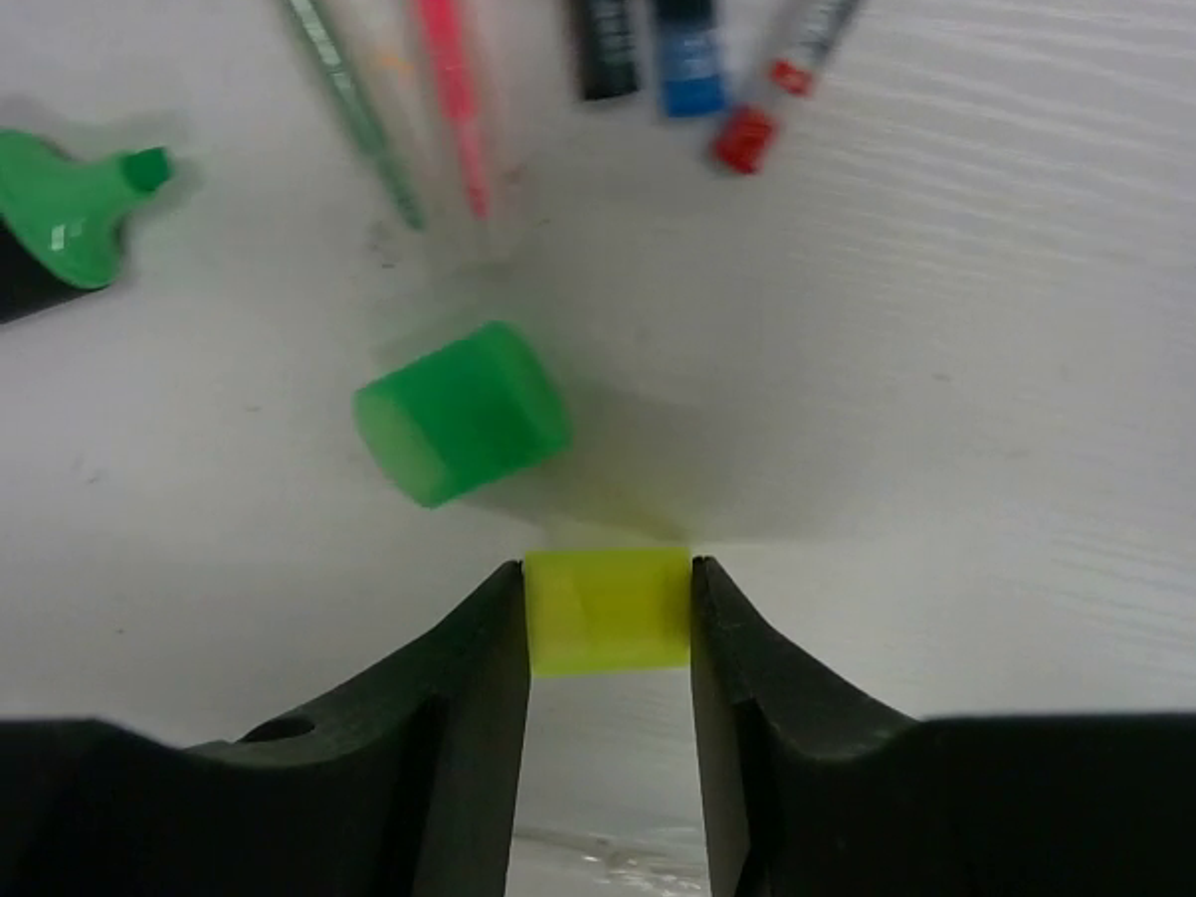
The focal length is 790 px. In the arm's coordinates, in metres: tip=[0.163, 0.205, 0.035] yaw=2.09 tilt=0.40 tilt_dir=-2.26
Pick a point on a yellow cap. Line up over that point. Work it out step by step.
Yellow cap: at (607, 611)
Going straight down, the gripper lands at: (613, 574)
Offset right in the picture ≈ 0.000 m
Offset up in the picture ≈ -0.006 m
Picture right, in the arm's axes = (cos(yaw), sin(yaw)) = (cos(2.09), sin(2.09)) = (-0.496, 0.868)
Picture up, in the arm's axes = (-sin(yaw), cos(yaw)) = (-0.868, -0.496)
Move = offset right × picture right + offset up × picture up = 0.000 × (-0.496, 0.868) + (-0.006) × (-0.868, -0.496) = (0.005, 0.003) m
New position = tip + move = (0.163, 0.205) + (0.005, 0.003) = (0.168, 0.208) m
Length of the move = √(0.005² + 0.003²) = 0.006 m
Already lined up (within 0.02 m)? 0.006 < 0.02, so yes
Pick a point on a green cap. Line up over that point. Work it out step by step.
Green cap: at (470, 412)
Going straight down, the gripper lands at: (613, 574)
Offset right in the picture ≈ -0.024 m
Offset up in the picture ≈ 0.032 m
Picture right, in the arm's axes = (cos(yaw), sin(yaw)) = (cos(2.09), sin(2.09)) = (-0.496, 0.868)
Picture up, in the arm's axes = (-sin(yaw), cos(yaw)) = (-0.868, -0.496)
Move = offset right × picture right + offset up × picture up = -0.024 × (-0.496, 0.868) + 0.032 × (-0.868, -0.496) = (-0.016, -0.037) m
New position = tip + move = (0.163, 0.205) + (-0.016, -0.037) = (0.147, 0.168) m
Length of the move = √((-0.016)² + (-0.037)²) = 0.040 m
Already lined up (within 0.02 m)? 0.040 ≥ 0.02, so no
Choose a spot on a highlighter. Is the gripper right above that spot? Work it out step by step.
Highlighter: at (687, 58)
Going straight down, the gripper lands at: (613, 574)
Offset right in the picture ≈ 0.012 m
Offset up in the picture ≈ 0.086 m
Picture right, in the arm's axes = (cos(yaw), sin(yaw)) = (cos(2.09), sin(2.09)) = (-0.496, 0.868)
Picture up, in the arm's axes = (-sin(yaw), cos(yaw)) = (-0.868, -0.496)
Move = offset right × picture right + offset up × picture up = 0.012 × (-0.496, 0.868) + 0.086 × (-0.868, -0.496) = (-0.081, -0.032) m
New position = tip + move = (0.163, 0.205) + (-0.081, -0.032) = (0.082, 0.173) m
Length of the move = √((-0.081)² + (-0.032)²) = 0.087 m
Lined up (within 0.02 m)? 0.087 ≥ 0.02, so no
